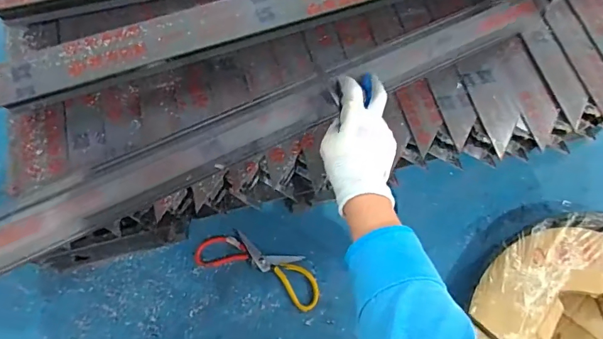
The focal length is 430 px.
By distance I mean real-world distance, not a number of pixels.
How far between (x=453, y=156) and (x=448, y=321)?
1.428 feet

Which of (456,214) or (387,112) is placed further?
(456,214)

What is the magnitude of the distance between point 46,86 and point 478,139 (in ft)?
2.089

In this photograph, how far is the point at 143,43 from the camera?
2.009 feet

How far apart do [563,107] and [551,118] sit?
27mm

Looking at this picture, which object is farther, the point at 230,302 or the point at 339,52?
the point at 230,302

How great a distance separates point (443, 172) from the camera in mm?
883

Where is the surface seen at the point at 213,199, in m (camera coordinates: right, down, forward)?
(-0.132, 0.045, 0.644)

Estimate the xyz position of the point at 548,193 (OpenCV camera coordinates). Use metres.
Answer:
(0.532, 0.052, 0.917)

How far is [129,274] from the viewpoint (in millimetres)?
828

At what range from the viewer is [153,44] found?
2.018 ft

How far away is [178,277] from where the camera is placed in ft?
2.717

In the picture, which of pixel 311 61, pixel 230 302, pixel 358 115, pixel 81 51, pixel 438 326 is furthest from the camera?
pixel 230 302

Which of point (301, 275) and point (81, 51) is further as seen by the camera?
point (301, 275)

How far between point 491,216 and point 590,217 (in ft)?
0.553

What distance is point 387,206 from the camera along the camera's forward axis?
44.9 cm

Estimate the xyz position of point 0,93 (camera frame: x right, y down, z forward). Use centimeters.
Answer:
(-41.4, -10.4, 58.7)

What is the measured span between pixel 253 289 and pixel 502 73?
582 mm

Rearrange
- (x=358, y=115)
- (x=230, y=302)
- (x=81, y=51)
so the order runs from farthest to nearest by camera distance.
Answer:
(x=230, y=302)
(x=81, y=51)
(x=358, y=115)

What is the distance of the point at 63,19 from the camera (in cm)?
71.1

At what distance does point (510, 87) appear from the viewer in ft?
2.220

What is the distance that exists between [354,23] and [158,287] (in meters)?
0.609

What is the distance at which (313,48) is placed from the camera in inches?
27.28
